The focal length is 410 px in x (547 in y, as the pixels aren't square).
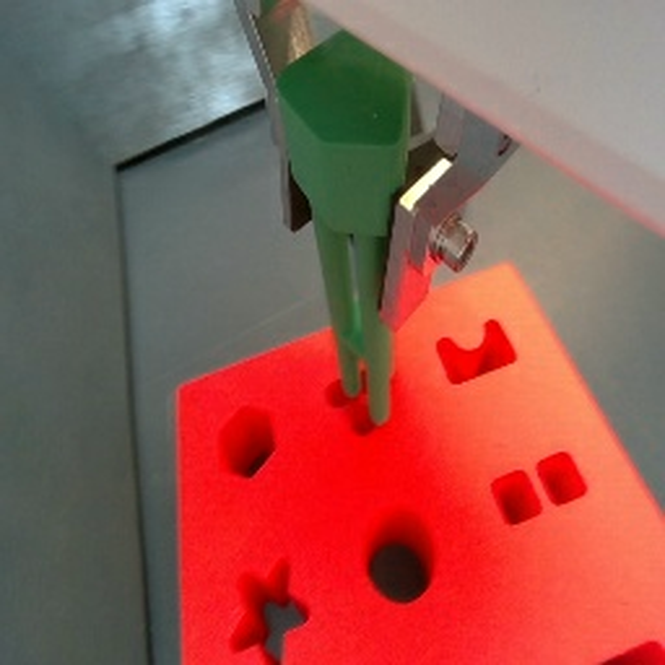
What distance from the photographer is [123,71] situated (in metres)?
0.464

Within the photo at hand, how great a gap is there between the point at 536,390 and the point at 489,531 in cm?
6.9

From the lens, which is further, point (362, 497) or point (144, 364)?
point (144, 364)

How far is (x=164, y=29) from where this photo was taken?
0.469m

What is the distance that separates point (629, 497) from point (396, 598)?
12.5 cm

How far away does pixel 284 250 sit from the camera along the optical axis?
37.9cm

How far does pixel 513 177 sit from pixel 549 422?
235mm

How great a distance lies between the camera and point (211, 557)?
8.15 inches

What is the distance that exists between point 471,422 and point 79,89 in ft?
1.619

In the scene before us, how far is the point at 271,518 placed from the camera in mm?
213

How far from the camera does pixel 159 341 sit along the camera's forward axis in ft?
1.135

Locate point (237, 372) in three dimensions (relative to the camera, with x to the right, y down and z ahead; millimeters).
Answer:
(-55, 18, 259)

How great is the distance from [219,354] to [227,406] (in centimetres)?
9.0

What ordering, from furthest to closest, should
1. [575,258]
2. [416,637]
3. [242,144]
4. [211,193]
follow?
1. [242,144]
2. [211,193]
3. [575,258]
4. [416,637]

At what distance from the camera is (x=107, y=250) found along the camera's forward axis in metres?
0.385

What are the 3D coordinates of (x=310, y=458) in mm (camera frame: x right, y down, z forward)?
(-8, 51, 226)

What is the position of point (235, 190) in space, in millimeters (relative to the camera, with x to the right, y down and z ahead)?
(-95, -115, 432)

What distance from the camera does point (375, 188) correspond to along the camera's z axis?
0.112 m

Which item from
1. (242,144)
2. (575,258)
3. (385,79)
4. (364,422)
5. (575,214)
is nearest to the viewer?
(385,79)

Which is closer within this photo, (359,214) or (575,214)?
(359,214)

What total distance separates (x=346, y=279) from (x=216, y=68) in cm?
41.4

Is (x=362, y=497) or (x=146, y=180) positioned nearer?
(x=362, y=497)

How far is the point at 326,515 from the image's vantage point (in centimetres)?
21.0
